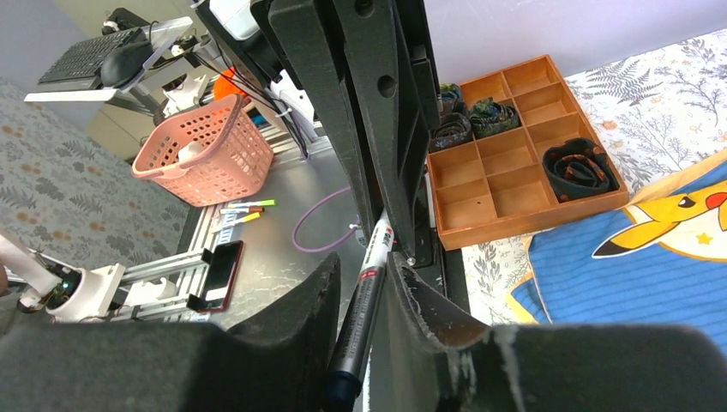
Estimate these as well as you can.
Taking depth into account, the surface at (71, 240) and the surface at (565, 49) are 2.15 m apart.
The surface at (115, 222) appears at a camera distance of 2.00 m.
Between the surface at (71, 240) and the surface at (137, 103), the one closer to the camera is the surface at (71, 240).
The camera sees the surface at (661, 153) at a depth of 0.55 m.
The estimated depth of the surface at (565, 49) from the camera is 0.72 m.
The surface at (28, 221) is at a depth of 1.64 m.
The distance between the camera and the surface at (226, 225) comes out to 0.87 m.
